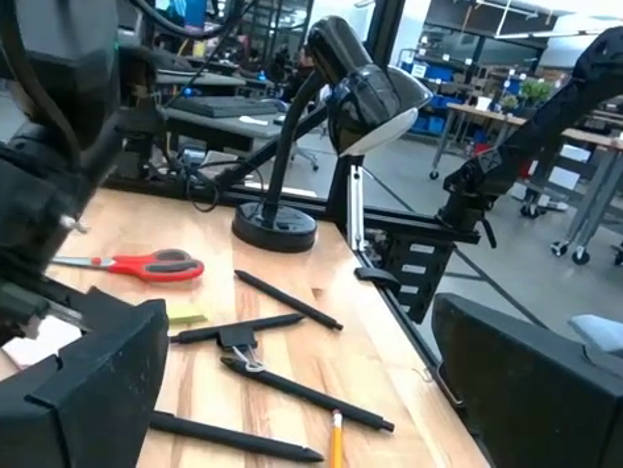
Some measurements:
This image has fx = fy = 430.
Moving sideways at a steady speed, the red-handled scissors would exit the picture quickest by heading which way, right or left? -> left
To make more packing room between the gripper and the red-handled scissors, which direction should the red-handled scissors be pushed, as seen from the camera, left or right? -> left
